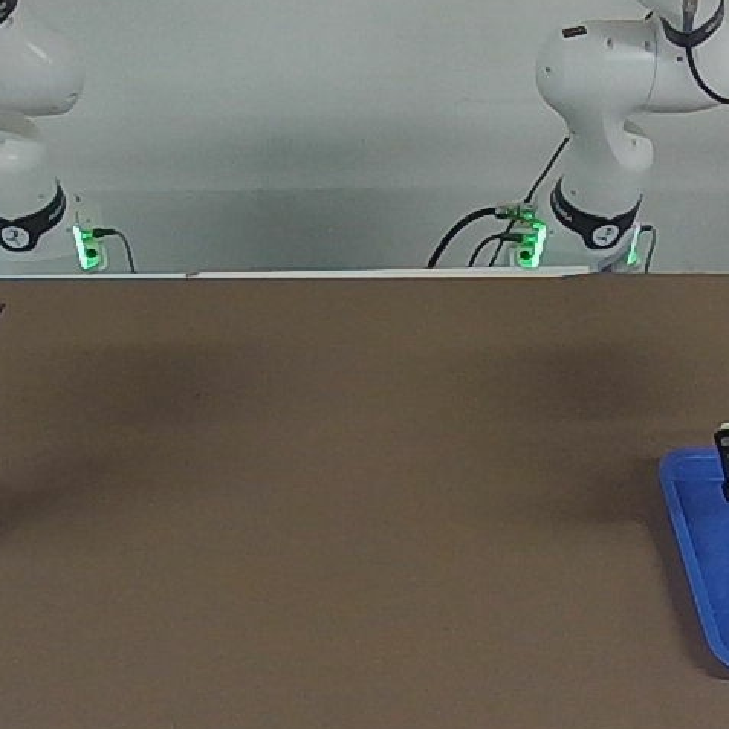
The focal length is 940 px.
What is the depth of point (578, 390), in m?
1.140
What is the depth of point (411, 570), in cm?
99.3
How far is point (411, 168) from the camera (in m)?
1.879
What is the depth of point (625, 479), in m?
1.061
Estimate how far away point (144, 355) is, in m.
1.166
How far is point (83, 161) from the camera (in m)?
1.834
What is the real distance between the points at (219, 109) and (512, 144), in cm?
57.6
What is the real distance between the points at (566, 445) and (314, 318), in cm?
35.5
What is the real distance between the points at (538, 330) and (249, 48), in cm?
82.8
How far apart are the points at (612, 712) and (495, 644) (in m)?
0.126
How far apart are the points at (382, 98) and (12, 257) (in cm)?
80.3
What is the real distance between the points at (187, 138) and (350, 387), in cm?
88.9
